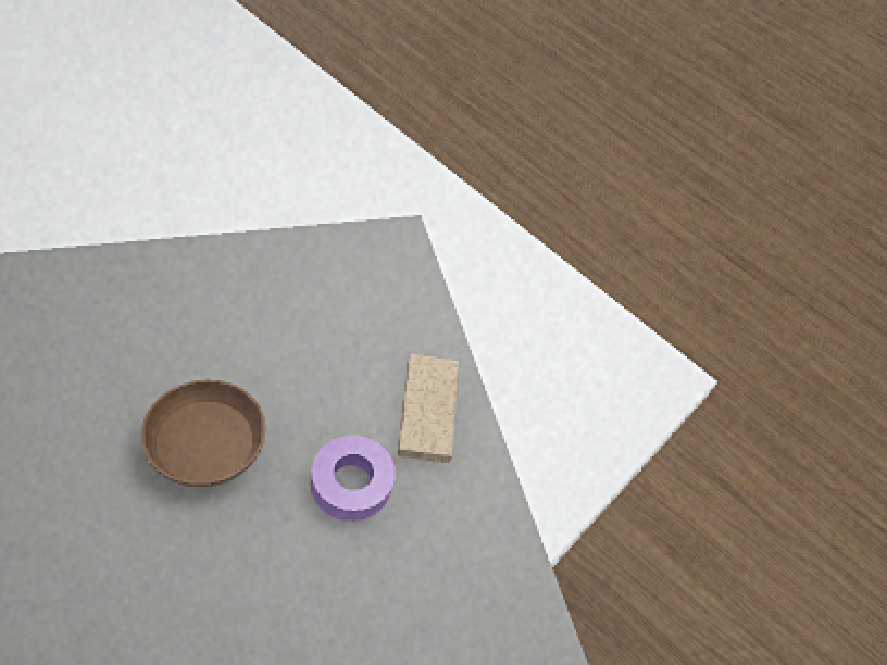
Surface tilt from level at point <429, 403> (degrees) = 0
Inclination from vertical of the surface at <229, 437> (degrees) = 90
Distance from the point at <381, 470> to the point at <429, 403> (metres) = 0.08
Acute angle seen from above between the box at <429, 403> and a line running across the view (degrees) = 86
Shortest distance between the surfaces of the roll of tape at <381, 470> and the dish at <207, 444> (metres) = 0.04
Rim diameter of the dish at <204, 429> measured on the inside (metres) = 0.09
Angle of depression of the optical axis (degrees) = 52
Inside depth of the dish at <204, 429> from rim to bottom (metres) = 0.02
